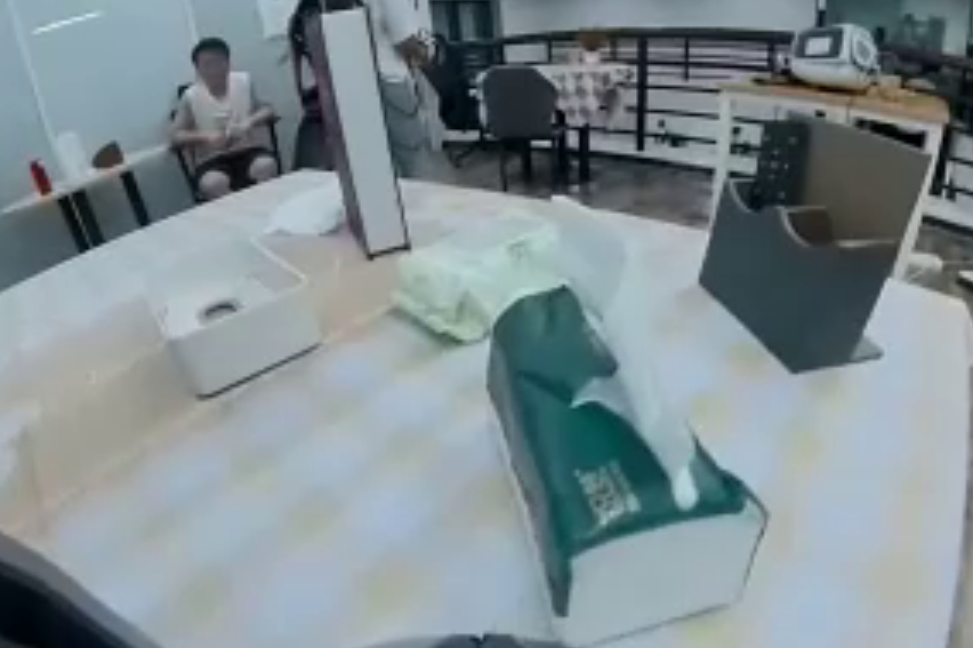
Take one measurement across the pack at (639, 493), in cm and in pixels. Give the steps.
Actual span ≈ 14.1 cm
Opposite edges: (587, 315), (676, 618)
Span in pixels = √((676 - 587)² + (618 - 315)²) = 316 px
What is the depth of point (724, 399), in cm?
33.7
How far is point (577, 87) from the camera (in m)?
2.839
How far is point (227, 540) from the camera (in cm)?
27.6
